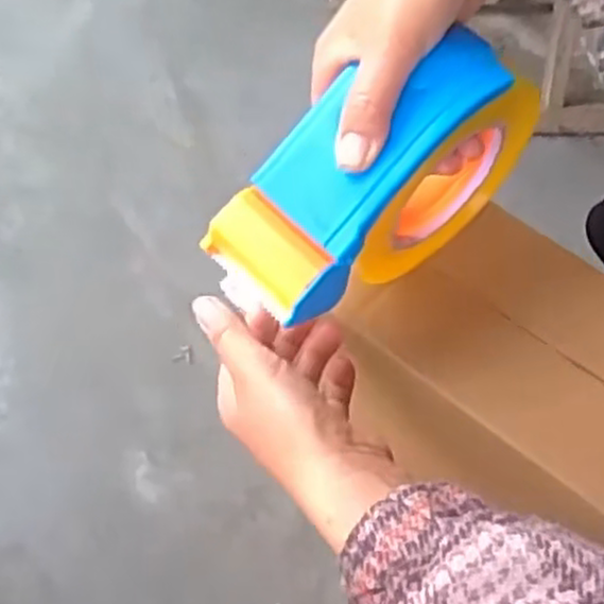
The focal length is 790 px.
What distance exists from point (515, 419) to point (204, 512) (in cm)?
29.2

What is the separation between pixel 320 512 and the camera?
1.069 feet

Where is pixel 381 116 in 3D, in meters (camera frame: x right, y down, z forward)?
(0.036, -0.078, 0.351)

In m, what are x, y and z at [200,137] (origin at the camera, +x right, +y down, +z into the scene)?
(-0.097, -0.156, 0.808)

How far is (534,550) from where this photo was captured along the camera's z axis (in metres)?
0.269

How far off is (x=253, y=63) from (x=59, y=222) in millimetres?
264

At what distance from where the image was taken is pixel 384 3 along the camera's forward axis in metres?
0.357

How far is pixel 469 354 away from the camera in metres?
0.448

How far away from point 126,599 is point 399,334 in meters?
0.308

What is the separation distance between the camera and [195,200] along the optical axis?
30.54 inches

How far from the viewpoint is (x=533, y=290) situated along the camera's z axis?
0.464 metres

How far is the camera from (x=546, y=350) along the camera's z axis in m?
0.447

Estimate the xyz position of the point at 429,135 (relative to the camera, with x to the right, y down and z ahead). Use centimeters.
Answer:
(5.8, -7.2, 35.8)

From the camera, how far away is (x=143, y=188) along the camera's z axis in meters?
0.779

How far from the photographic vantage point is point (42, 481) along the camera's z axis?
2.053 feet
